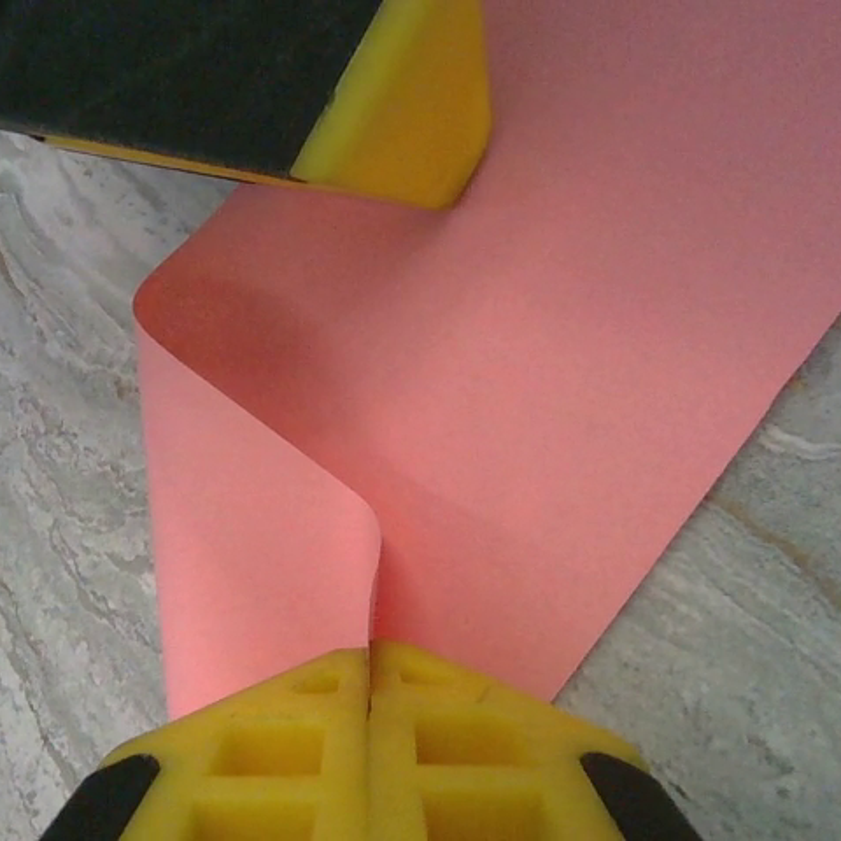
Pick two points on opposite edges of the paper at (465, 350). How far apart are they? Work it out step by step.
Real size: about 11.7 cm
Endpoints: (140, 366), (820, 334)
Apparent size = sqrt((820 - 140)^2 + (366 - 334)^2) = 681 px
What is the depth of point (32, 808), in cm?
14.3
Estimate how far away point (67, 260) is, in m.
0.159
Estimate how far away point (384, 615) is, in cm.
10.8
